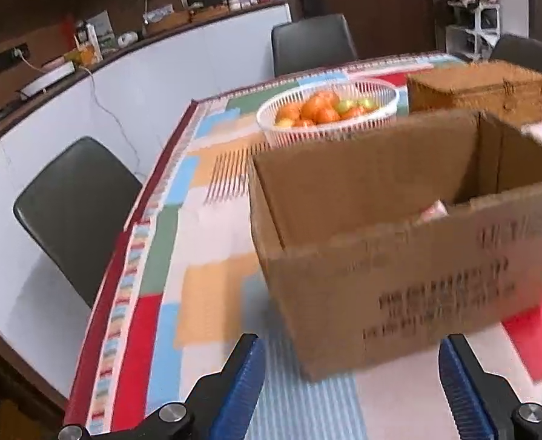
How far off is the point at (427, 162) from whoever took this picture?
341 millimeters
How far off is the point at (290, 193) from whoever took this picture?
354 millimeters
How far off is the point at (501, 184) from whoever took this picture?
315 millimeters
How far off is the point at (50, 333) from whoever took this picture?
937 millimeters
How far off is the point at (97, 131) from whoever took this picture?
1424 millimeters
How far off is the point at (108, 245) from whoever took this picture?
853 millimeters
